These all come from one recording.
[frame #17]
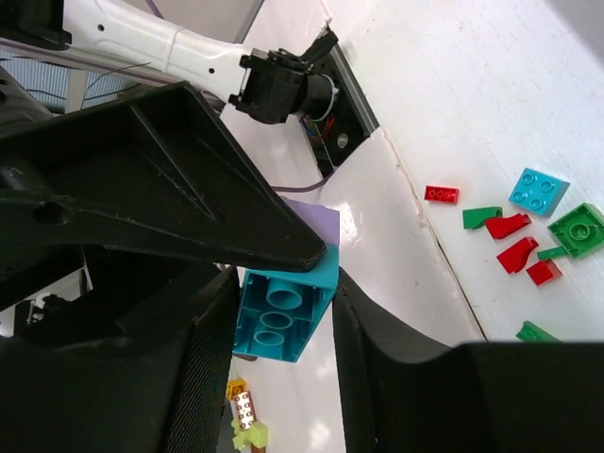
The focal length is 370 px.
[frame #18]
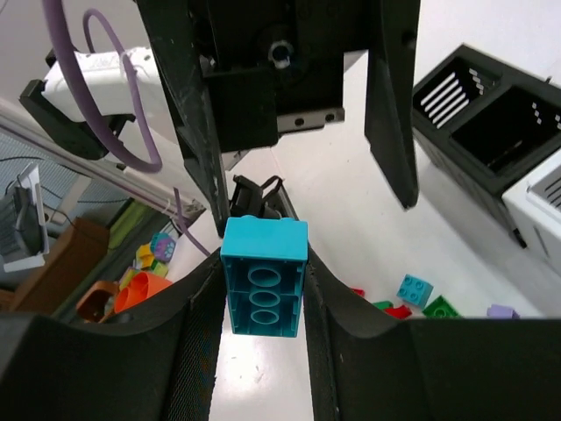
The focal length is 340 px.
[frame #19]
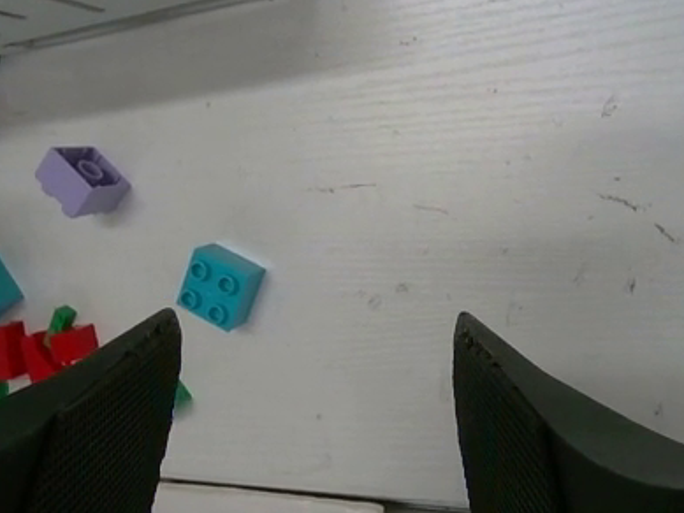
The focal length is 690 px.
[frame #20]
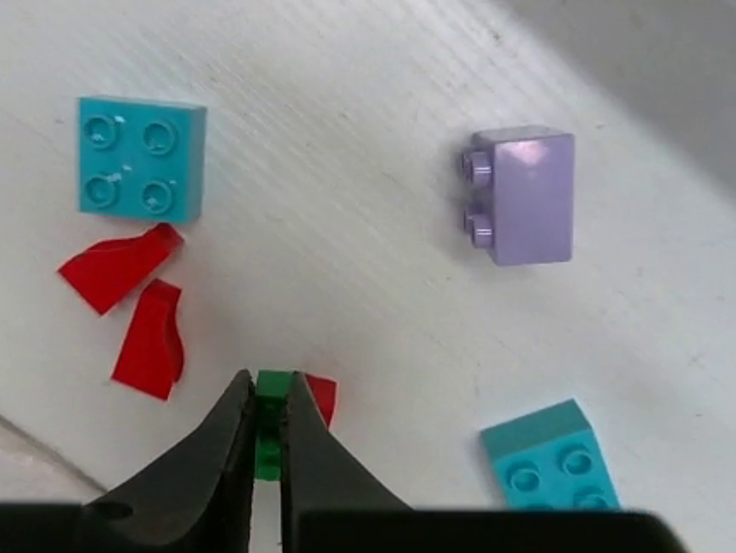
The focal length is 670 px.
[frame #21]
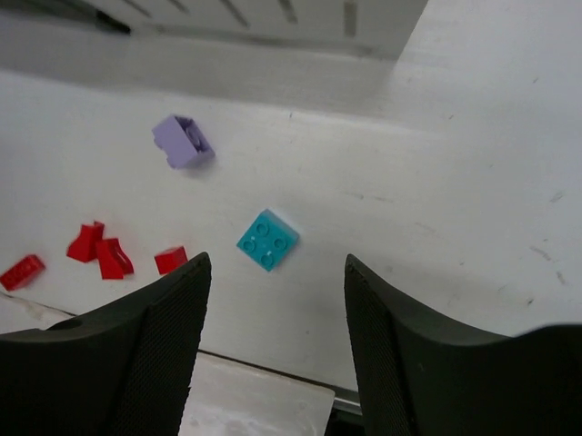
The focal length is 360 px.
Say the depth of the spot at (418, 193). 24.9cm.
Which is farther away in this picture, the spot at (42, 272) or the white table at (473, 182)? The spot at (42, 272).
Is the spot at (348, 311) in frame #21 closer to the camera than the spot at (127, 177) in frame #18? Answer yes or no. Yes.
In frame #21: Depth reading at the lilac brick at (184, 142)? 23.7cm.
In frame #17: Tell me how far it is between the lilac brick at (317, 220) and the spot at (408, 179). 31.7cm.
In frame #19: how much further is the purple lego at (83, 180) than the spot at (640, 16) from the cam 6.4cm.
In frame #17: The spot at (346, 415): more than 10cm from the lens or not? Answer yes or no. No.
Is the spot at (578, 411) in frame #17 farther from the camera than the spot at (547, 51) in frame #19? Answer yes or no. No.
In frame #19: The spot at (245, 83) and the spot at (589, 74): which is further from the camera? The spot at (245, 83).
